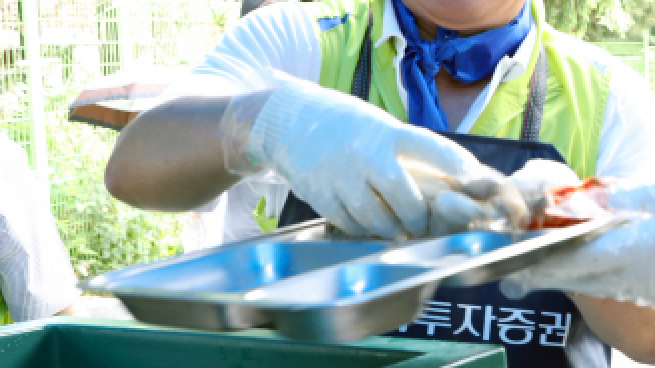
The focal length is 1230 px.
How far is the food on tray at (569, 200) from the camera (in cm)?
138.7
